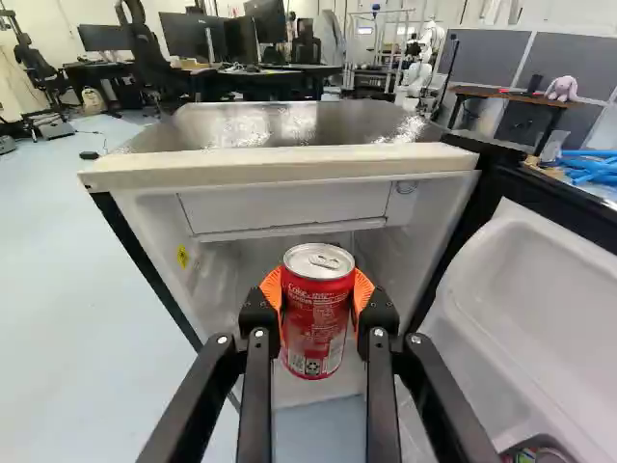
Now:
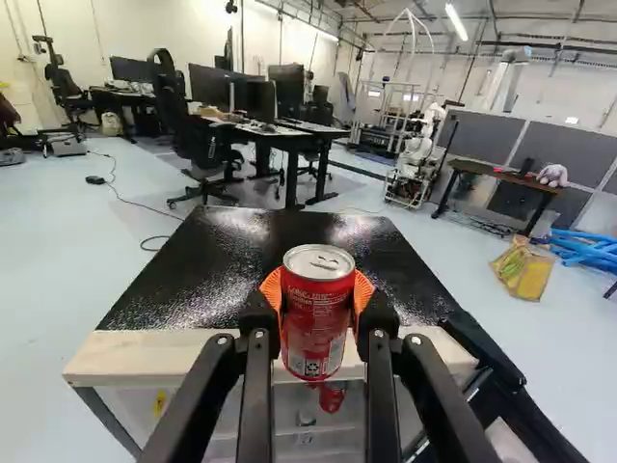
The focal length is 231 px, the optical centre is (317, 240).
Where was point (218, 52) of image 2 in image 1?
[188, 4]
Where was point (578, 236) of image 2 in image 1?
[589, 155]
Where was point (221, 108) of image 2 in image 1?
[200, 60]
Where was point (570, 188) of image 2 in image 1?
[580, 103]
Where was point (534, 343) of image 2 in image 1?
hidden
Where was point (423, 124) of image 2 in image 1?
[421, 46]
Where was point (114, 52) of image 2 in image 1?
[81, 21]
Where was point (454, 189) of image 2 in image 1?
[458, 120]
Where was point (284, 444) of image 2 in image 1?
hidden
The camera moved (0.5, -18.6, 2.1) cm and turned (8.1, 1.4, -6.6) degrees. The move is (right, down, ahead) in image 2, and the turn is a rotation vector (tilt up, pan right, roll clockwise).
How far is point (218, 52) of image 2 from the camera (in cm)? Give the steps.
In image 1: (188, 4)
Lens distortion: too large to triangulate
Depth ≈ 495.6 cm
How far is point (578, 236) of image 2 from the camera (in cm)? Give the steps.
In image 1: (589, 155)
Lens distortion: too large to triangulate
Depth ≈ 240.4 cm
